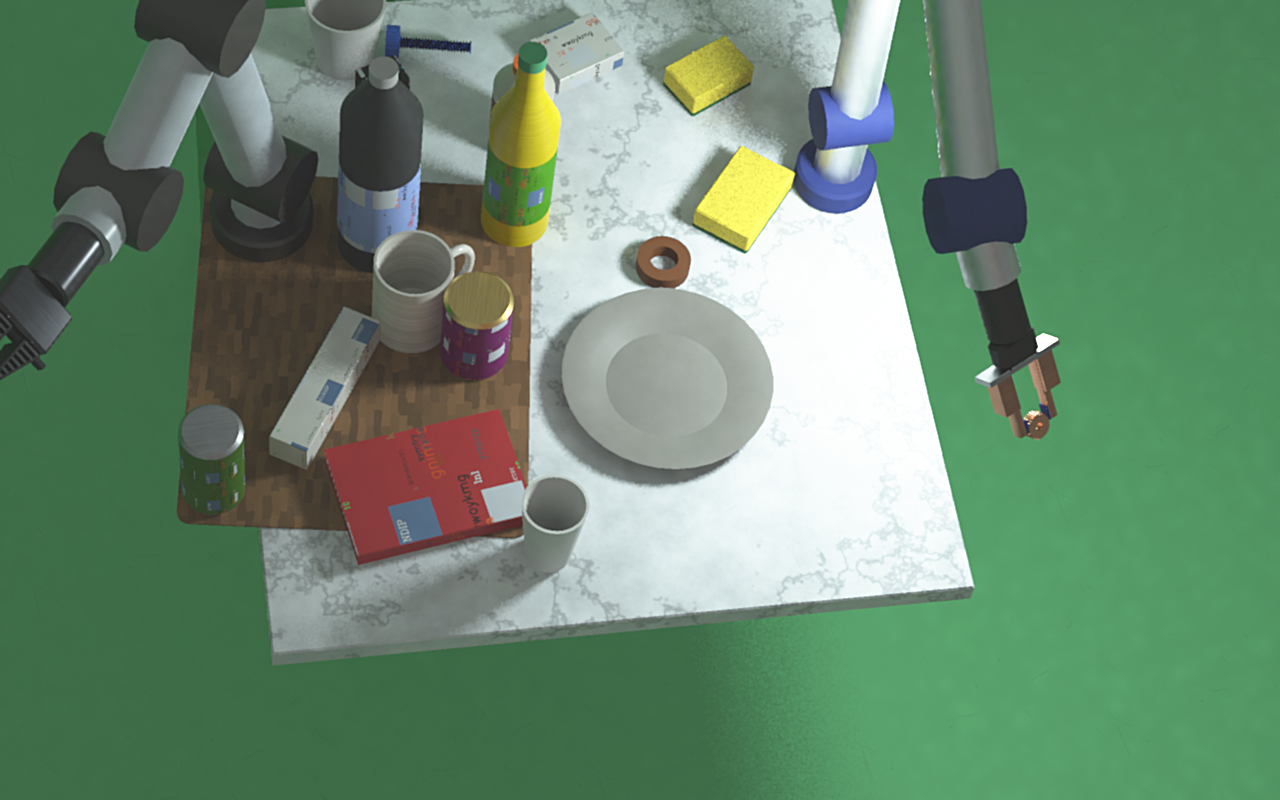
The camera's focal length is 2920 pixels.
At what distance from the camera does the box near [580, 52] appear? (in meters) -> I'd estimate 3.40 meters.
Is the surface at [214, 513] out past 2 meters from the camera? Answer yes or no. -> yes
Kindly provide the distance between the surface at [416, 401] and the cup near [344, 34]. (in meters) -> Approximately 0.44 meters.
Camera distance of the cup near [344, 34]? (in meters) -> It's about 3.28 meters away.
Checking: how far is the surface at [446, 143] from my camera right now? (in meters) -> Approximately 3.34 meters.
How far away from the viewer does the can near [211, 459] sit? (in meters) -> That's 2.95 meters.
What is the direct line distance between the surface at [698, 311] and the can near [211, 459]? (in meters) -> Straight line: 0.59 meters.
